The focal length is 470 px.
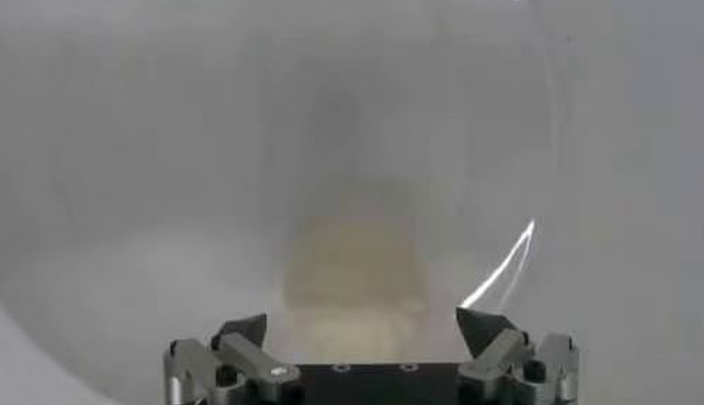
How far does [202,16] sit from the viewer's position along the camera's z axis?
24.0 cm

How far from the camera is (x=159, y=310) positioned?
23.7 centimetres

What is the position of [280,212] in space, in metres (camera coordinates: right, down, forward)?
(-0.040, 0.006, 0.258)

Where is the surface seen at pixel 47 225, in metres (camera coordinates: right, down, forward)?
(-0.145, 0.011, 0.218)

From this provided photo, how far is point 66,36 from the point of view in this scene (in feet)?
0.72

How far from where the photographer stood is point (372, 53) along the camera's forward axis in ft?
0.88

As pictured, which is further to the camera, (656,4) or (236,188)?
(656,4)

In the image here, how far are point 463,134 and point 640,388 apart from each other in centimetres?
24.4

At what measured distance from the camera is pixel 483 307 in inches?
11.74

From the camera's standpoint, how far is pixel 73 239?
222 mm

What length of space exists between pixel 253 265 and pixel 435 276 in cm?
11.0

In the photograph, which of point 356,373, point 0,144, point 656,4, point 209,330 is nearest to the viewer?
point 356,373

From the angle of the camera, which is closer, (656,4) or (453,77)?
(453,77)

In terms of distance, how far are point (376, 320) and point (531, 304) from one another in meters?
0.11

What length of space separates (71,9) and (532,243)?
292 mm

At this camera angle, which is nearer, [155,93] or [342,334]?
[155,93]

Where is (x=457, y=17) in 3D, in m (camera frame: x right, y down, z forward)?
(0.061, -0.107, 0.275)

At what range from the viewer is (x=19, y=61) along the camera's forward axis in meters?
0.21

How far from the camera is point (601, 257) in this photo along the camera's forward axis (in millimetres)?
333

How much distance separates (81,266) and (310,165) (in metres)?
0.13

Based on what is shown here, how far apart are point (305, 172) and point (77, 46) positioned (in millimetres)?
127

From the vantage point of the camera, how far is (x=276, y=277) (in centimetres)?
25.8

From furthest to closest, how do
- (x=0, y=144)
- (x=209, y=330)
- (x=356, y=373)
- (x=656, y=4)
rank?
(x=656, y=4) → (x=209, y=330) → (x=0, y=144) → (x=356, y=373)
